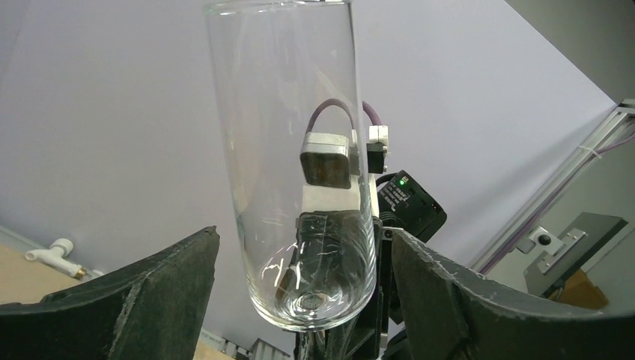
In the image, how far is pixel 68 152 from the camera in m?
0.668

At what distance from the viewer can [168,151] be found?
668 mm

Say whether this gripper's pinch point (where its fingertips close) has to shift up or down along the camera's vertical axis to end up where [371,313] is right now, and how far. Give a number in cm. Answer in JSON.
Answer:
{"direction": "down", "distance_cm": 6.5}

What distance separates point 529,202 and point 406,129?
1.066 feet

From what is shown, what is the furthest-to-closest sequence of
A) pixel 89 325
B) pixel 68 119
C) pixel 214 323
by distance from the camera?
pixel 214 323 > pixel 68 119 > pixel 89 325

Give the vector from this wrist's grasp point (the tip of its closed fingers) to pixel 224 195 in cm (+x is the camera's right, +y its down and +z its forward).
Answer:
(-20.6, 0.3, 55.0)

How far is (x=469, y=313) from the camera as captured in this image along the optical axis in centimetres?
7.3

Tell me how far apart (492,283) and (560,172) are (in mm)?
744

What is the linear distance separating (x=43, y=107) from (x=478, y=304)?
2.767 feet

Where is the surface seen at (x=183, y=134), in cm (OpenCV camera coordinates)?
(-28.7, -9.9, 65.8)

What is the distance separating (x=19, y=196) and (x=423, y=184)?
880 millimetres

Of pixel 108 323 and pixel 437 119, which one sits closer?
pixel 108 323

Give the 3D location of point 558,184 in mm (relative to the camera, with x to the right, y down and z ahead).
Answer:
(493, 3, 666)

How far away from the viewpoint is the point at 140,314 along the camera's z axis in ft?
0.270

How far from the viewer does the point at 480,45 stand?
0.596 m

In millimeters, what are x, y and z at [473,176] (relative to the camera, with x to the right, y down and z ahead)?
(322, -13, 683)

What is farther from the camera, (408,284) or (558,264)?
(558,264)

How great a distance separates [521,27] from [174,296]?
28.06 inches

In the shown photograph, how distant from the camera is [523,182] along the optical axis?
689mm

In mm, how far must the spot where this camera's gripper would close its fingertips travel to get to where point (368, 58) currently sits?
532

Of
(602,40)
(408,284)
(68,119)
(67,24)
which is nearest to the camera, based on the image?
(408,284)

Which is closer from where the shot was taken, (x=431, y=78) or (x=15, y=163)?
(x=431, y=78)

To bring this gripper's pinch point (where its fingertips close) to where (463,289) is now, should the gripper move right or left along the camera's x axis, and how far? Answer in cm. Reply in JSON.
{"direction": "right", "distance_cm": 4.4}

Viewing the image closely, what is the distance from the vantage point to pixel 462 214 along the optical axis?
2.338 feet

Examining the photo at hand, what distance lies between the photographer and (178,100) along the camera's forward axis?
25.11 inches

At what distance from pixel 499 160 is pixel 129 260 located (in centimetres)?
85.8

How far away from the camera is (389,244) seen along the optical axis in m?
0.241
